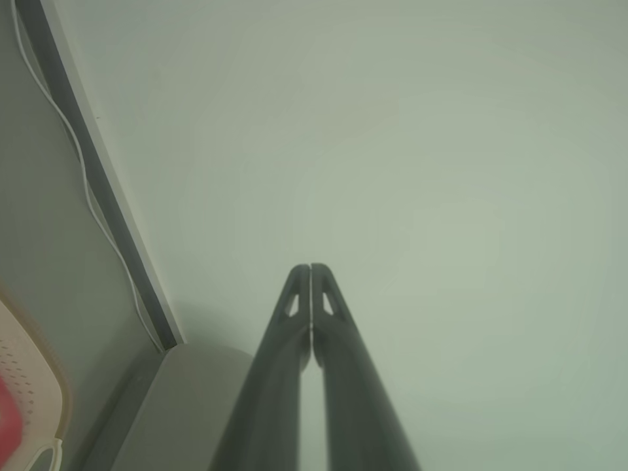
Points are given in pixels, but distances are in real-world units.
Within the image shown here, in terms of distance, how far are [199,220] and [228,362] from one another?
13.26 inches

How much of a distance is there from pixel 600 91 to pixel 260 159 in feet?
2.093

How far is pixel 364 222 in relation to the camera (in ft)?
2.336

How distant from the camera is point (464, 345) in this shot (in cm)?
85.7

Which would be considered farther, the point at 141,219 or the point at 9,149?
the point at 141,219

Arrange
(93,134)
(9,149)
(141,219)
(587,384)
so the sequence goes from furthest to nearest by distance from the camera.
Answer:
(587,384), (141,219), (93,134), (9,149)

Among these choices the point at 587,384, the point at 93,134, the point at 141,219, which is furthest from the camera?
the point at 587,384

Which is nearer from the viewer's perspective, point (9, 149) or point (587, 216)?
point (9, 149)

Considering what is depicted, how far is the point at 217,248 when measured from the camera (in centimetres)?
77.4

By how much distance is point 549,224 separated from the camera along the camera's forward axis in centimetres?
67.6

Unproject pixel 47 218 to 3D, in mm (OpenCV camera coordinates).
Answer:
(-494, -32, 583)

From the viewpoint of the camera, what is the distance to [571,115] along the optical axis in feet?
1.876

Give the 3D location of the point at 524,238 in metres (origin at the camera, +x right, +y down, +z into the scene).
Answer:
(0.471, 0.006, 0.696)

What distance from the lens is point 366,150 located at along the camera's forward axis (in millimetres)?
636

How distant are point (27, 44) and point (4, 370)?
556 millimetres

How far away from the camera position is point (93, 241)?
2.288 ft

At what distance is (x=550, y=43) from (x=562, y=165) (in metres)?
0.227

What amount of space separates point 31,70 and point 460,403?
4.434 ft

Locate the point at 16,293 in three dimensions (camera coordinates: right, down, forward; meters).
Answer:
(-0.490, 0.095, 0.506)

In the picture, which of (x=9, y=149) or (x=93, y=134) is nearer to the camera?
(x=9, y=149)

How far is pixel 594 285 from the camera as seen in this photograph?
2.383 feet

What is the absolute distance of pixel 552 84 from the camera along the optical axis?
0.553m

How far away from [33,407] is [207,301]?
47.0cm
